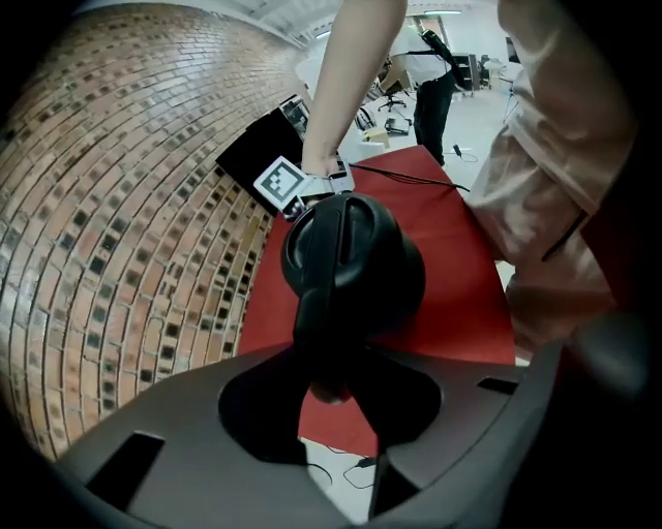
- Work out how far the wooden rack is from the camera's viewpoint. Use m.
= Not in view.
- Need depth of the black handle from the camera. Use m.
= 0.078
